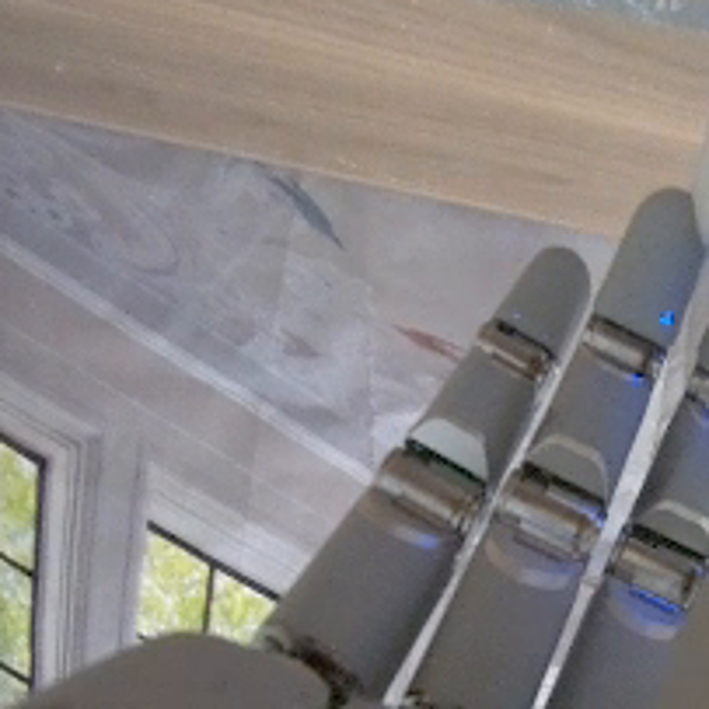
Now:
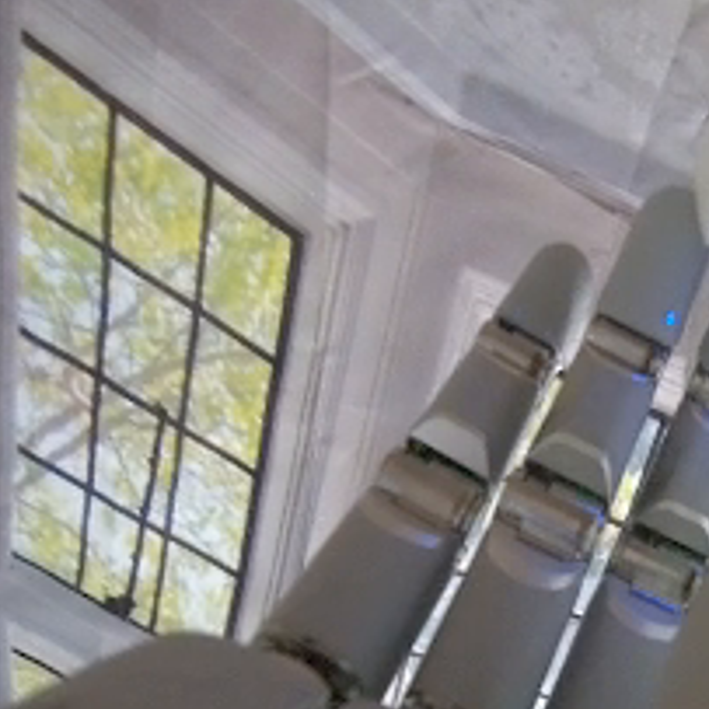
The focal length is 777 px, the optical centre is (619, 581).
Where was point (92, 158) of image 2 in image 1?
[197, 605]
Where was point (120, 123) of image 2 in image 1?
[219, 578]
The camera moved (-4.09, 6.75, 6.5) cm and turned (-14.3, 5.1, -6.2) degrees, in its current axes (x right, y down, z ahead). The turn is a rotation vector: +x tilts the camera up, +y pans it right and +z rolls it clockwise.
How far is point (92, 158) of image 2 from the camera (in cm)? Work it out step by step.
In image 1: (197, 605)
Lens distortion: small, but non-square pixels can throw off triangulation
Estimated depth: about 43.0 cm
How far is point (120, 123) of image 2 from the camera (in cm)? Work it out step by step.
In image 1: (219, 578)
Lens distortion: small, but non-square pixels can throw off triangulation
Estimated depth: about 42.3 cm
